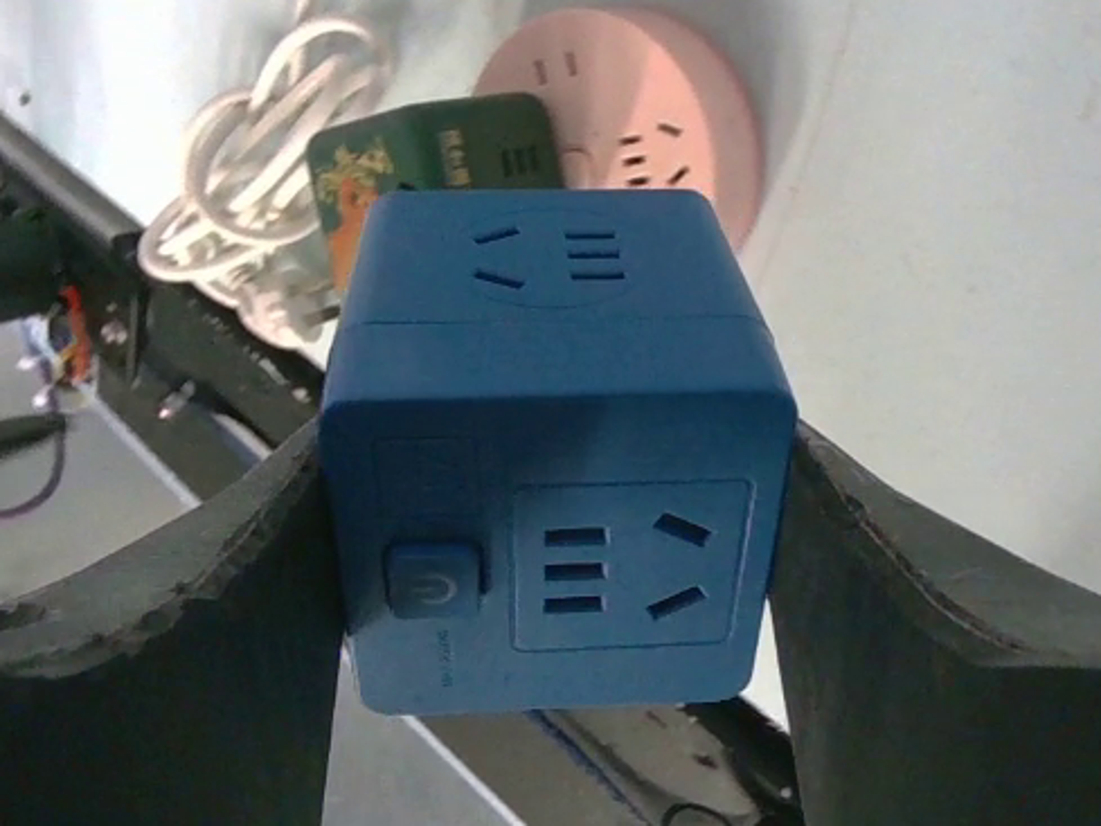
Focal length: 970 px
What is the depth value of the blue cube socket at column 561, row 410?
The camera is 11.4 cm from the blue cube socket at column 561, row 410.
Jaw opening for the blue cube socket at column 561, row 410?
About 5.6 cm.
